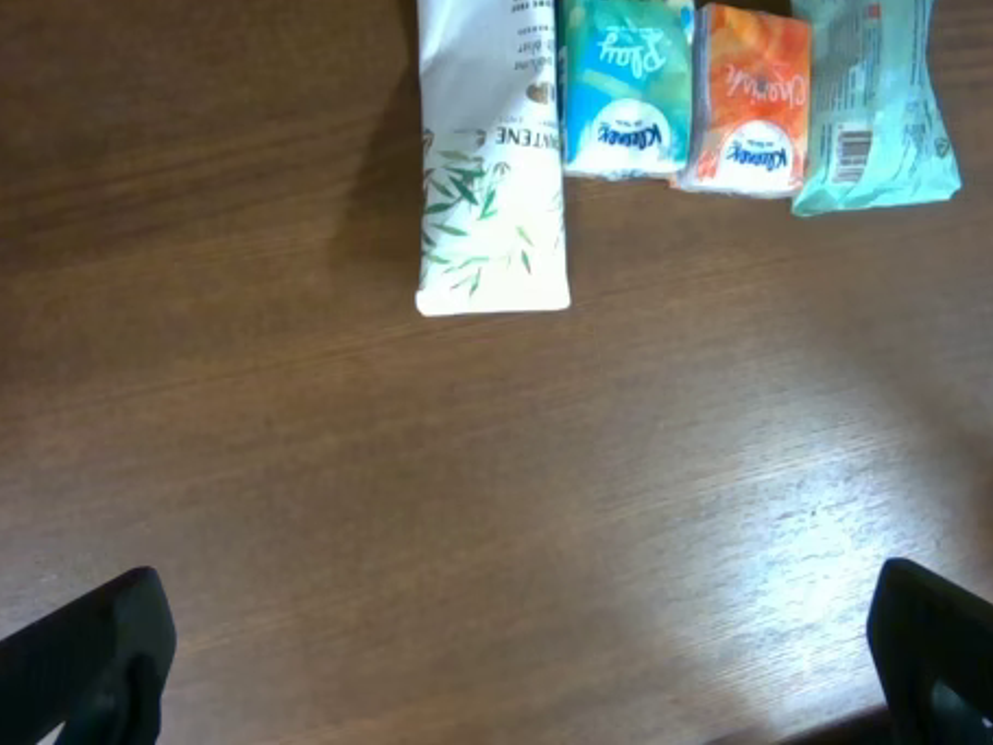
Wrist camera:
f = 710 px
the orange carton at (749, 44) L-R distance from jaws ... right 4 inches
finger alignment to the teal packet at (880, 143) ... right 6 inches and up 1 inch
fingers-to-orange carton vertical offset, tool frame ... up 2 inches
